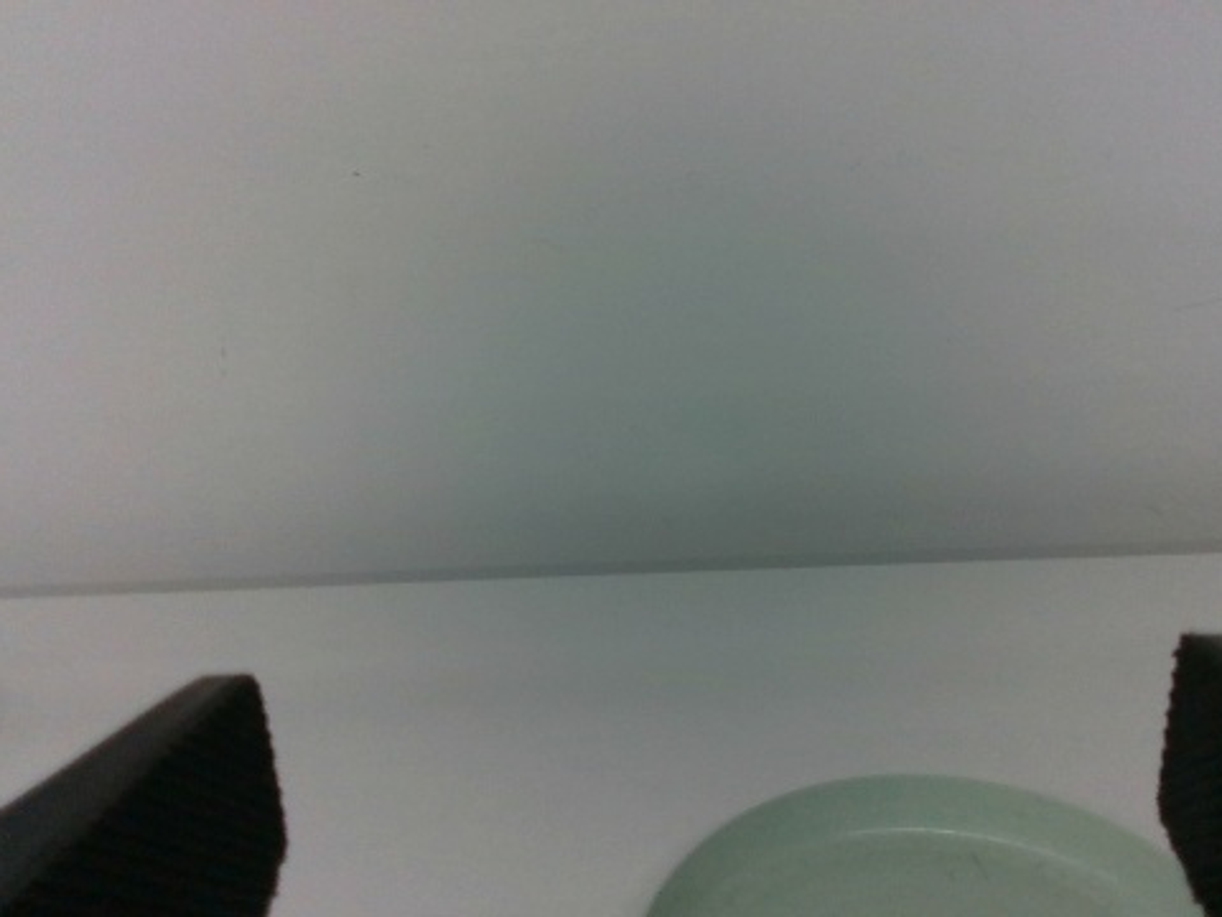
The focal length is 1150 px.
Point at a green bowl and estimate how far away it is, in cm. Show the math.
Pixel: (871, 844)
Edges: (698, 846), (1151, 846)
Size in pixels = 1151 - 698 = 453 px
Actual size ≈ 15.6 cm
Distance = focal length · actual size / size in pixels = 1150 · 15.6 / 453 = 39.6 cm
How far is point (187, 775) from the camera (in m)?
0.101
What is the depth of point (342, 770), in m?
0.461
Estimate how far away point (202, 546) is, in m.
0.680
